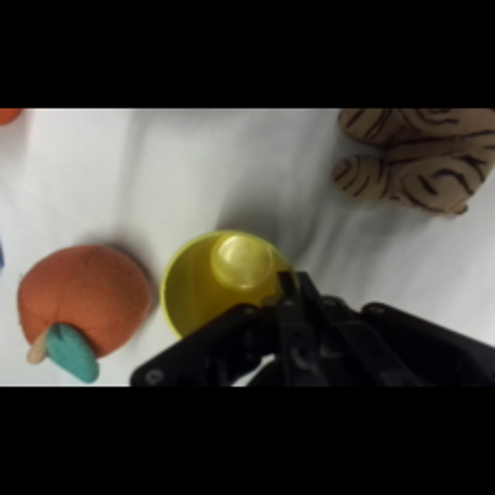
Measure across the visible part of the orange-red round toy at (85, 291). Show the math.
Physical span ≈ 6.4 cm
Opposite edges: (85, 246), (85, 334)
Span in pixels = 334 − 246 = 88 px
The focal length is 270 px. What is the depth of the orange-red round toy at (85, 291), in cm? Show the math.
Depth = focal length × physical span / span in pixels = 270 × 6.4 / 88 = 19.6 cm
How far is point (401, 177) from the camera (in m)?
0.149
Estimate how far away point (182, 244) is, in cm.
23.5
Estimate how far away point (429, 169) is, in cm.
14.0
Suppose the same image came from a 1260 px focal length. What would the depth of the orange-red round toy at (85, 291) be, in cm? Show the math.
Depth = focal length × physical span / span in pixels = 1260 × 6.4 / 88 = 91.6 cm
